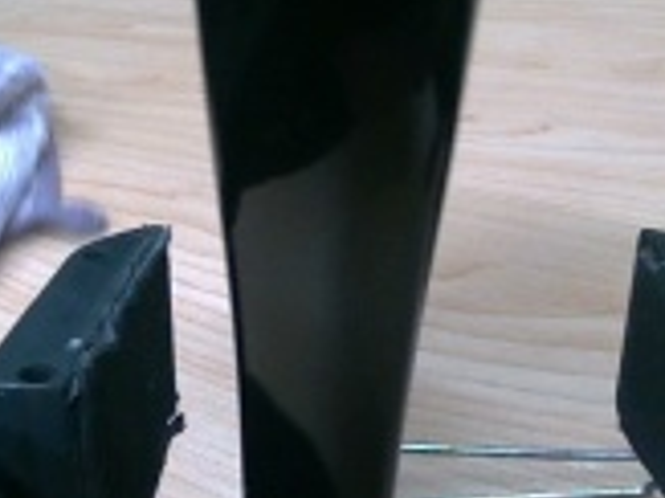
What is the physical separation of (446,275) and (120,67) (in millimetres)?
271

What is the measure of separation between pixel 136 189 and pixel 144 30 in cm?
19.8

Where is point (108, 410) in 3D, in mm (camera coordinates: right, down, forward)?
(-20, 14, 78)

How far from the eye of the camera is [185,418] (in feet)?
0.81

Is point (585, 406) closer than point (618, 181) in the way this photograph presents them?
Yes

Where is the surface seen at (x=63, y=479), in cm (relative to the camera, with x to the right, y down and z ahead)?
(-2.2, 1.9, 7.2)

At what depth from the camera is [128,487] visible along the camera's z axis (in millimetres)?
83

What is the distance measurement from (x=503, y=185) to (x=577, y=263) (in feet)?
0.18

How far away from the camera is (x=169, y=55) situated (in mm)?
488

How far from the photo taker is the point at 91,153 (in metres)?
0.40

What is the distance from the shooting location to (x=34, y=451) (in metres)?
0.07

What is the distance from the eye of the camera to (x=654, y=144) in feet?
1.10

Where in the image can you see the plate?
(328,185)

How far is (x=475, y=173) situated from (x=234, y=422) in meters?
0.14

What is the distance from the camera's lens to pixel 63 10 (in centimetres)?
58.8

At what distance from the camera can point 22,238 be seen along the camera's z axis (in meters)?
0.34

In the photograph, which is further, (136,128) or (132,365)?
(136,128)

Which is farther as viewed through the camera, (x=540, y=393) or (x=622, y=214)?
(x=622, y=214)
